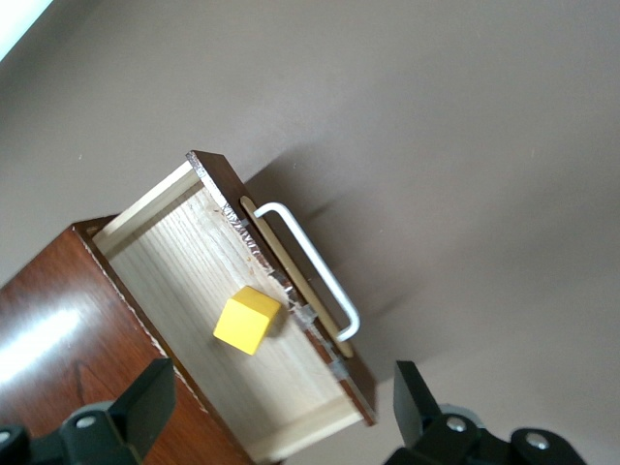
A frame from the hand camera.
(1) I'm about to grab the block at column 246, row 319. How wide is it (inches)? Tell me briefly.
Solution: The width across the block at column 246, row 319 works out to 2.1 in.
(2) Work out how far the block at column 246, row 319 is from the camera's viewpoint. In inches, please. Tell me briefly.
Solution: In camera coordinates, the block at column 246, row 319 has a depth of 15.7 in.
